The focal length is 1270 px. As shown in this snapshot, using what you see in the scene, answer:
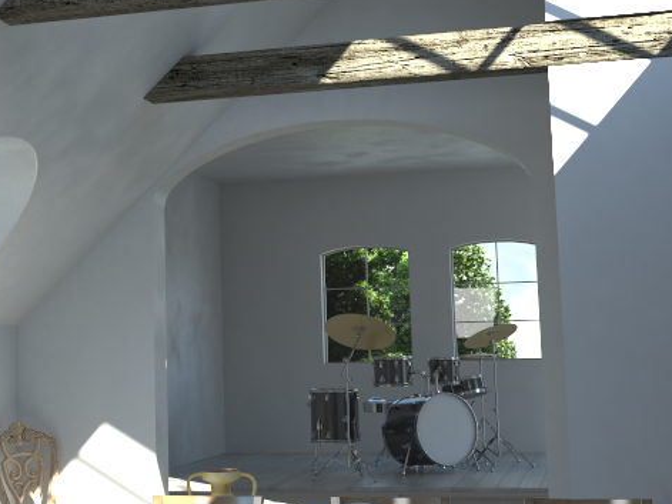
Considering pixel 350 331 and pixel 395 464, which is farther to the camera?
pixel 395 464

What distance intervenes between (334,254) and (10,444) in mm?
5951

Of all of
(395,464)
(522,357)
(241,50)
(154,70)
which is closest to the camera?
(154,70)

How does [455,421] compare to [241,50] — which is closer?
[241,50]

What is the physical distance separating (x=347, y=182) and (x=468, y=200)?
4.31ft

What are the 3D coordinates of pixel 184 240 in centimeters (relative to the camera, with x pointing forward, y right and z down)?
(1270, -153, -12)

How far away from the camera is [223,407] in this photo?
13.8m

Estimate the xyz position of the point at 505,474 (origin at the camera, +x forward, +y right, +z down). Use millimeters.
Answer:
(10883, 1417, 1867)

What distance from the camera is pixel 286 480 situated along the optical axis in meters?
10.7

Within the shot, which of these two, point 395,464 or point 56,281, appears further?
point 395,464

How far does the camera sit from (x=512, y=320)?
527 inches

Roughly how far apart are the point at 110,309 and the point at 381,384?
323 cm

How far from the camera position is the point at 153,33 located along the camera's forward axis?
6875 mm

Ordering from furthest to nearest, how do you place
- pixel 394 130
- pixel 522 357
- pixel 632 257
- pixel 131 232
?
pixel 522 357 > pixel 394 130 > pixel 131 232 > pixel 632 257

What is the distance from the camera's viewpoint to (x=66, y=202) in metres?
7.78

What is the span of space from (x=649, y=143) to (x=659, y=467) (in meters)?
1.69

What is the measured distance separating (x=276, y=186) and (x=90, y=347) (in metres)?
5.45

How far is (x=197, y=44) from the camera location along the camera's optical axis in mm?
7444

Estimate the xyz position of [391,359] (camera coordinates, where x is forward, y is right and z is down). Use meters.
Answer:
(11.15, 0.48, 0.93)

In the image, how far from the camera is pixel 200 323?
1311 centimetres

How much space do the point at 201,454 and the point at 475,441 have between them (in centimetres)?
316

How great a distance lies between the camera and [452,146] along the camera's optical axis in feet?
39.1

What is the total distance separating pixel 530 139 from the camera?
324 inches
